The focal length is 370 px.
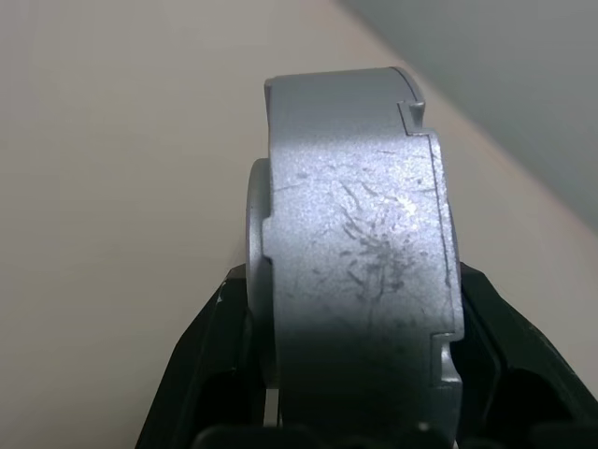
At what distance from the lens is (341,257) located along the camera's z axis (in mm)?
63

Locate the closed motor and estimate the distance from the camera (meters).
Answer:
[360,253], 0.063 meters

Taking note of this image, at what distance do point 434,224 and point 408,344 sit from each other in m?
0.021

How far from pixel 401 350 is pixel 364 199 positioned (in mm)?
26

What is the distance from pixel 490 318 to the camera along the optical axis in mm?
66

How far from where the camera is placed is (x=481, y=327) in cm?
6.5

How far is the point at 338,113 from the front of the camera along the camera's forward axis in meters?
0.074

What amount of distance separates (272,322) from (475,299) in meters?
0.039

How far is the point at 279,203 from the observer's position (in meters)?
0.066

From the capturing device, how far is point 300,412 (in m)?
0.060

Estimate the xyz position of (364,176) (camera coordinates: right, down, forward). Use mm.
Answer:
(12, -10, 67)

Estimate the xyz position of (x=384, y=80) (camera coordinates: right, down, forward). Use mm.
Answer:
(18, -32, 79)

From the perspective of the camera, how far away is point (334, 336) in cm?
6.0

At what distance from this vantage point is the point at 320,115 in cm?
7.4

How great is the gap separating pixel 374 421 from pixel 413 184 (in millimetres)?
41
